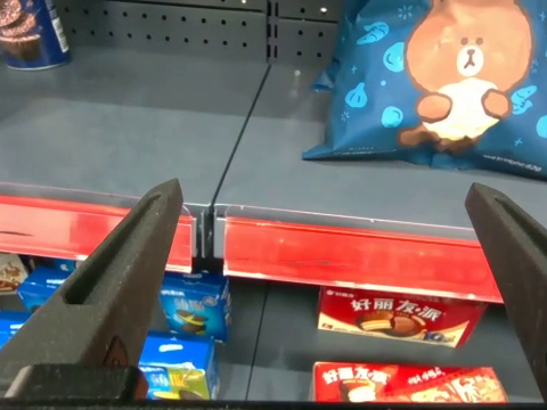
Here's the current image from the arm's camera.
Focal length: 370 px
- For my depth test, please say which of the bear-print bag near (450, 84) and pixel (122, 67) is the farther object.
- Pixel (122, 67)
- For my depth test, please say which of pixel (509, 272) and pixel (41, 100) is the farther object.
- Pixel (41, 100)
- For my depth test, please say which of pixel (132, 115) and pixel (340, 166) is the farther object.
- Pixel (132, 115)
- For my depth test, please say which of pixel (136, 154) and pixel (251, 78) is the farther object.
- Pixel (251, 78)
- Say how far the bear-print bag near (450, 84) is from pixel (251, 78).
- 0.250 meters
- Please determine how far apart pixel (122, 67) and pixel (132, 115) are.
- 0.128 meters
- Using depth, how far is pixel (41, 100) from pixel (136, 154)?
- 0.149 meters
